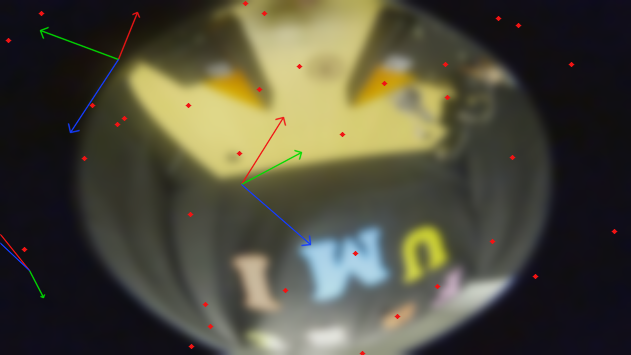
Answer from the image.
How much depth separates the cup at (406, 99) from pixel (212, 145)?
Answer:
15.5 centimetres.
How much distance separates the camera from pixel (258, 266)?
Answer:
47.1 centimetres.
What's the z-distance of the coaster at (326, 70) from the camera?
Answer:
25.6 centimetres.
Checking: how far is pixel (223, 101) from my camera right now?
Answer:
28.6 centimetres.
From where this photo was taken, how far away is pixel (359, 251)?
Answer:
55.6 centimetres.
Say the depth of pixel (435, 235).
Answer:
59.0 centimetres.
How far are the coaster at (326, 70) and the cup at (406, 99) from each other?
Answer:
18.2 centimetres.
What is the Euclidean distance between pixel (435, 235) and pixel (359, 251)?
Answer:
44.9 centimetres.
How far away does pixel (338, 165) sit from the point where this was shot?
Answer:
71.1 centimetres.
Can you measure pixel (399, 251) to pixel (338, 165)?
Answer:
54.5 centimetres.
